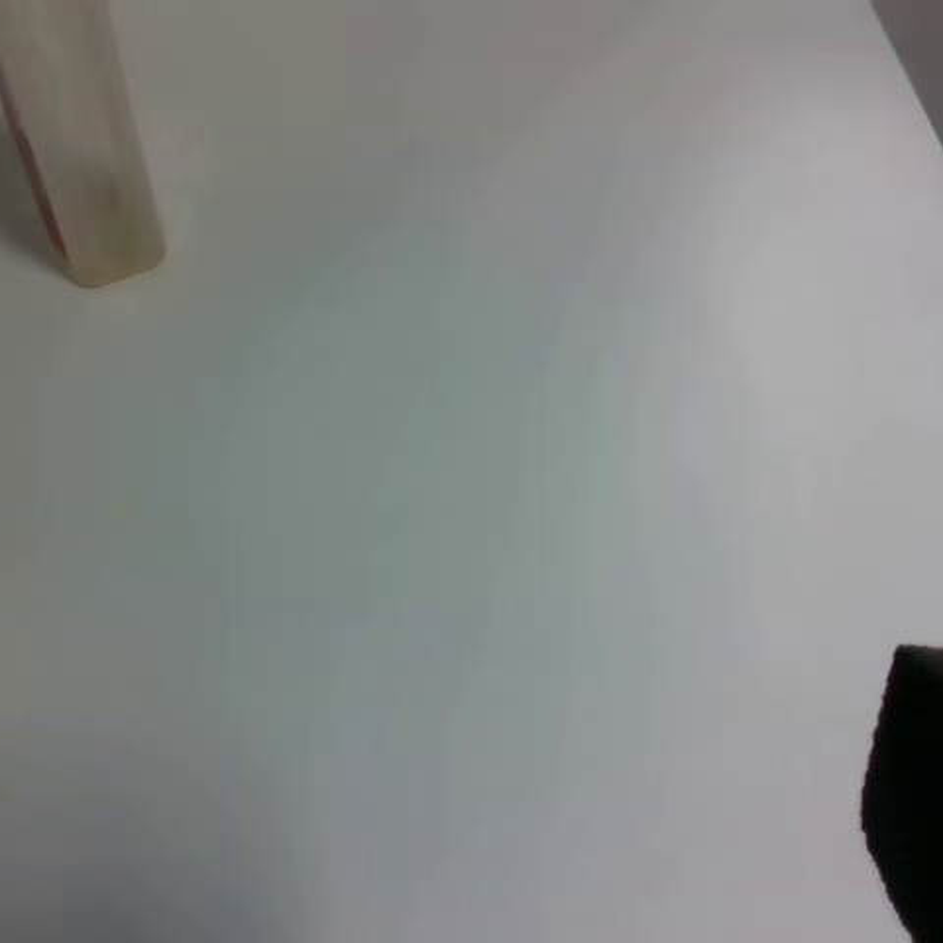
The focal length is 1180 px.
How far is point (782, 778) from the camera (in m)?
0.385
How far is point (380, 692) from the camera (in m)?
0.406
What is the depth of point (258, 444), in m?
0.473
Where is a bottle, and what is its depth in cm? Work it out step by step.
Pixel: (52, 50)
Opposite edges: (19, 148), (131, 111)
Size in pixels = √((131 − 19)² + (148 − 111)²) = 118 px
True size ≈ 4.4 cm
Depth = focal length × true size ÷ size in pixels = 1180 × 4.4 ÷ 118 = 44.0 cm
